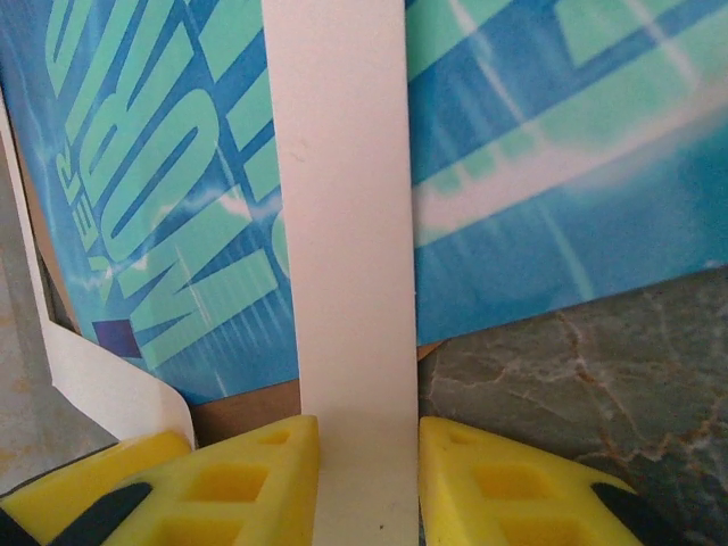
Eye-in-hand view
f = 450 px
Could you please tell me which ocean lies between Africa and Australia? The Indian Ocean lies between Africa and Australia.
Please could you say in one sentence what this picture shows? It shows a close view of a yellow gripper's fingers on either side of a pale strip, in front of a glossy blue printed sheet on a marbled grey surface.
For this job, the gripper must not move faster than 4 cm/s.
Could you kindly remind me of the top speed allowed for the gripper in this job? 4 cm/s.
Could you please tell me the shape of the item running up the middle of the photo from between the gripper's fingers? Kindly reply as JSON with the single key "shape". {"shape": "long, straight strip"}
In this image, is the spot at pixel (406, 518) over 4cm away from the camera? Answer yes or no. yes
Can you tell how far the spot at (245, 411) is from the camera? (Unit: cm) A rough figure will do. 14
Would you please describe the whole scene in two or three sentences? A pale, straight strip runs up the middle of the view from between two yellow gripper fingers. Behind it is a shiny blue sheet with large blue-green lettering, with some brown material showing along its edge. A dark grey, marbled surface is visible at the lower right, and another pale strip curves along the left side.
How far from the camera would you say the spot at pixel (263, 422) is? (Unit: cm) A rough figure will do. 13
